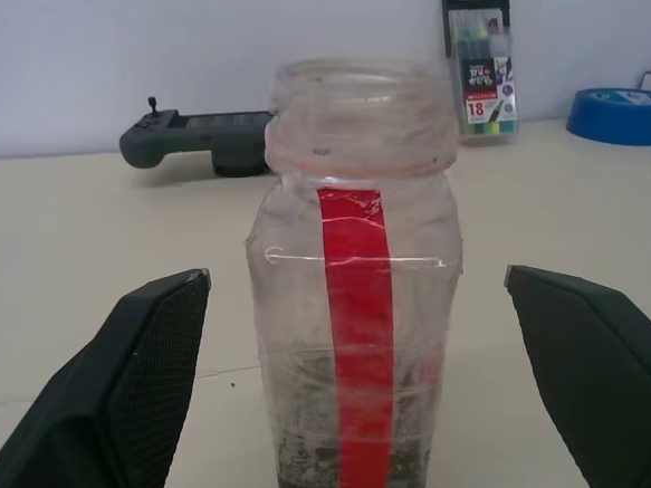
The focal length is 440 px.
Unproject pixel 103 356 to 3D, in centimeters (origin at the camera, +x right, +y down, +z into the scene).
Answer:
(-3.2, 1.6, 6.3)

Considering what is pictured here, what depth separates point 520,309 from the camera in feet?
0.318

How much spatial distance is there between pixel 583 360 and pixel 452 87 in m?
0.524

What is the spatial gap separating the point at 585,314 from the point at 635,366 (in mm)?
13

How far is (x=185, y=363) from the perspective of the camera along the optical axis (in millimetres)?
84

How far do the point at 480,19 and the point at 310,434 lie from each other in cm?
56.1

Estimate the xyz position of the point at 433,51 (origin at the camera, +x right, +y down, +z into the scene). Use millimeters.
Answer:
(140, -249, 566)

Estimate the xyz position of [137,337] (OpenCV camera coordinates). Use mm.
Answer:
(-28, 14, 67)

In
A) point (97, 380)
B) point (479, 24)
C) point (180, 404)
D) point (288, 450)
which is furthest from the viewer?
point (479, 24)

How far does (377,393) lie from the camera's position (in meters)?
0.099

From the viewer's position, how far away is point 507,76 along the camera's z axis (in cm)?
52.2

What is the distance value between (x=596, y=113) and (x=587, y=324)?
0.579m

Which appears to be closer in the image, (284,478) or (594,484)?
(594,484)

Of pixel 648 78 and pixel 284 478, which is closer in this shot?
pixel 284 478

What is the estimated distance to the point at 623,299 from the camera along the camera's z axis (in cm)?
7.3

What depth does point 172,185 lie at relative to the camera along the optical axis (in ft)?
1.443

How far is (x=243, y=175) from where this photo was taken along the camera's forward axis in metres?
0.458

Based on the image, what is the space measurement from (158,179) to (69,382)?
1.403ft

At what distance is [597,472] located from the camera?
0.071 meters

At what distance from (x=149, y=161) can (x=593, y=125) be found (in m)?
0.525

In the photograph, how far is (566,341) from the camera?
3.09 inches

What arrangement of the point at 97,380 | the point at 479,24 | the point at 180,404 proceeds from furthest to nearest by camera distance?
1. the point at 479,24
2. the point at 180,404
3. the point at 97,380

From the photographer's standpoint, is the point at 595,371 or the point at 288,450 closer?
the point at 595,371
